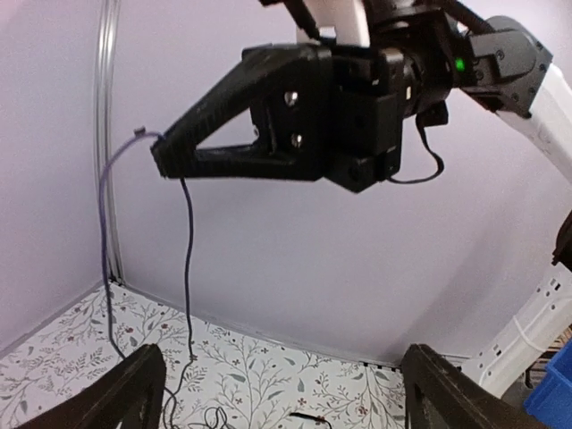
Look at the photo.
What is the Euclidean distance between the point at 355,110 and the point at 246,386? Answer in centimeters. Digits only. 48.2
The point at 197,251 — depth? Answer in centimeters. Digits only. 61.9
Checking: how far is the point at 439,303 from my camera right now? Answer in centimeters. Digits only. 50.8
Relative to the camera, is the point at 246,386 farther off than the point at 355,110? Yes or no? yes
